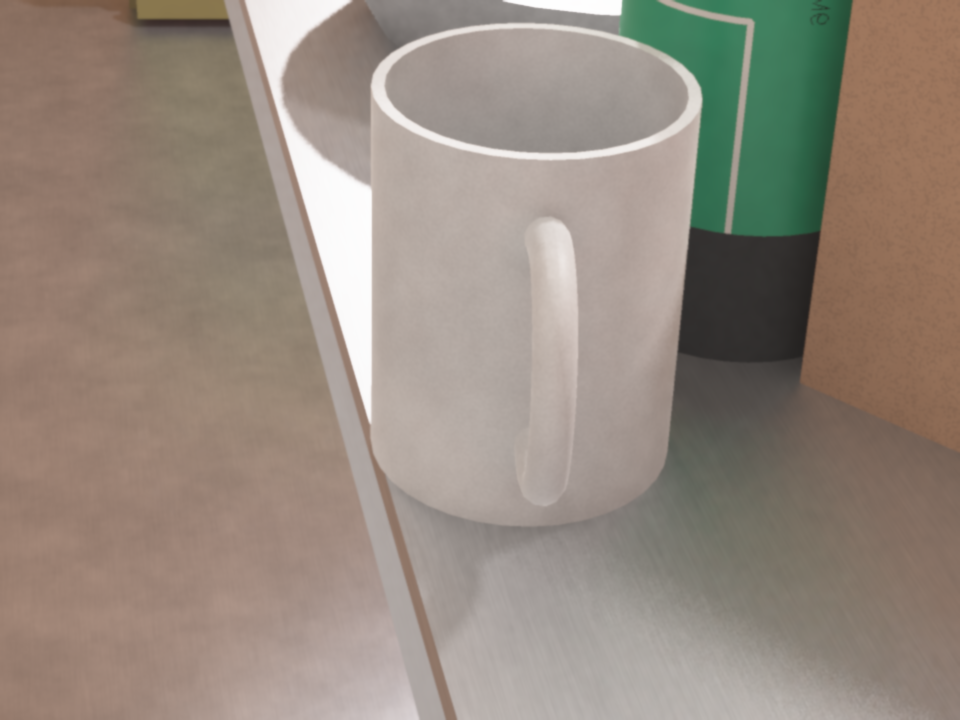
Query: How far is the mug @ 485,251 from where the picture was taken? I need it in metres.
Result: The picture puts the mug @ 485,251 at a depth of 0.438m.
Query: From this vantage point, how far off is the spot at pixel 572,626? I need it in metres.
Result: In camera coordinates, the spot at pixel 572,626 has a depth of 0.445m.
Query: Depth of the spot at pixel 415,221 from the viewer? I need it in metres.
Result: The camera sees the spot at pixel 415,221 at a depth of 0.445m.
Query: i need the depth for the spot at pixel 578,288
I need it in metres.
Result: Relative to the camera, the spot at pixel 578,288 sits at a depth of 0.443m.
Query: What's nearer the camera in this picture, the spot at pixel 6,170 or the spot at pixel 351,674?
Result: Of the spot at pixel 6,170 and the spot at pixel 351,674, the shallower in depth is the spot at pixel 351,674.
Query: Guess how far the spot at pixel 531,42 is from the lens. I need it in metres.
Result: The spot at pixel 531,42 is at a depth of 0.489m.
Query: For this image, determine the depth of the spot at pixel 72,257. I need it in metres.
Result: The distance between the camera and the spot at pixel 72,257 comes out to 1.948m.
